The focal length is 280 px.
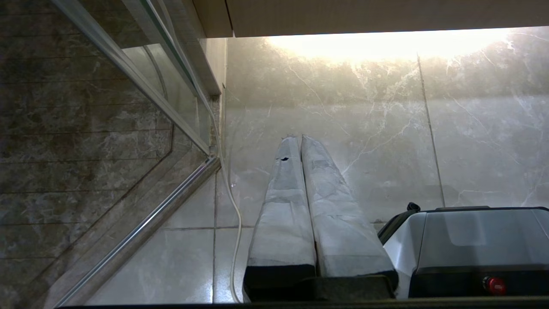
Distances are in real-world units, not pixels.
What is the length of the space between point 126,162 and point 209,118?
221 mm

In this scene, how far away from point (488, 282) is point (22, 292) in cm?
87.8

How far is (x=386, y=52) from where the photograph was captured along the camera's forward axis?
0.73m

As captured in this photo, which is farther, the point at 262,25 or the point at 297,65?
the point at 297,65

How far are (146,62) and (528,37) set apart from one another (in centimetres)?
95.6

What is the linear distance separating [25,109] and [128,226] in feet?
1.34

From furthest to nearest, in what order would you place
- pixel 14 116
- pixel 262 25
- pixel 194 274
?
pixel 14 116
pixel 194 274
pixel 262 25

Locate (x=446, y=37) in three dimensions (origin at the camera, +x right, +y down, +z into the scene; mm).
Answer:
(462, -321, 744)

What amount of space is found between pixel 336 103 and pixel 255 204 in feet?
1.04

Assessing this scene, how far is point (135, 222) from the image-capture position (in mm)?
617

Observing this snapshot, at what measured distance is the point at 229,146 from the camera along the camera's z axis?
675 millimetres

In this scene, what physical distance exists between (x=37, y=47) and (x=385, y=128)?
92.6 cm

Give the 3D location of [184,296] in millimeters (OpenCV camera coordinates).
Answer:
(-192, 297, 595)

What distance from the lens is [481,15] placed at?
1.733 feet

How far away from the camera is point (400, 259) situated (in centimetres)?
41.2

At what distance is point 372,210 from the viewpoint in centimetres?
64.2

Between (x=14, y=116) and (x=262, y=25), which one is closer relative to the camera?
(x=262, y=25)

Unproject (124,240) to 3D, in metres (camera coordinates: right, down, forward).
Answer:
(-0.324, 0.179, 0.603)

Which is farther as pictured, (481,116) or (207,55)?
(481,116)

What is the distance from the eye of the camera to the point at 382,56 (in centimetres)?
73.2

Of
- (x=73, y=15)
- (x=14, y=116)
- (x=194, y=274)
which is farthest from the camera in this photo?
(x=14, y=116)

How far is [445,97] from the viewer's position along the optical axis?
0.71 meters

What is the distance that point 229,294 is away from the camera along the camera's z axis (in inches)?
23.48
